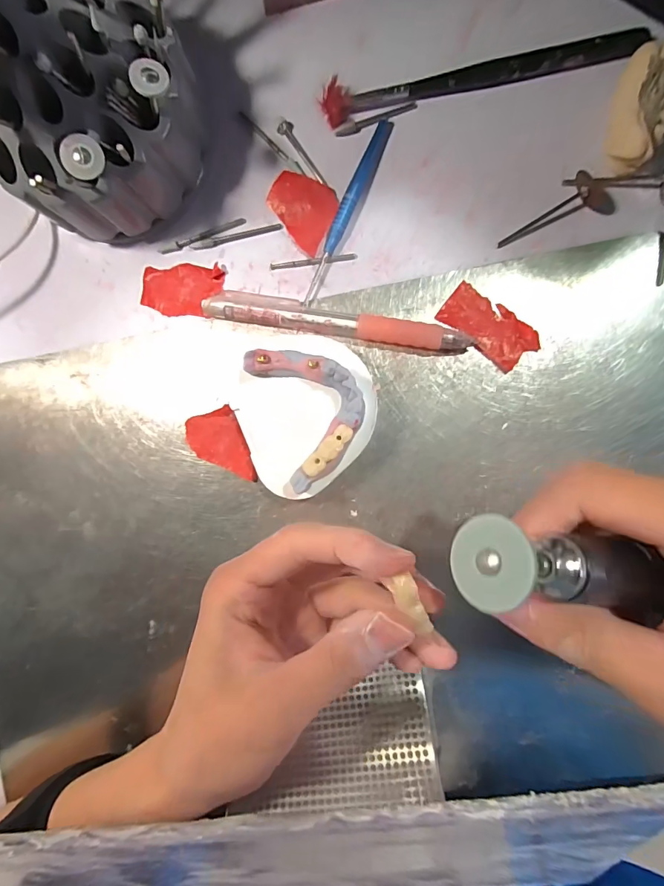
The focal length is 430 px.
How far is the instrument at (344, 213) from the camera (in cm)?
21.4
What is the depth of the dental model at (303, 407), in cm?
20.5
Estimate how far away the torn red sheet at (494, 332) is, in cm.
20.9
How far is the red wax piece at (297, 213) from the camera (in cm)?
21.7
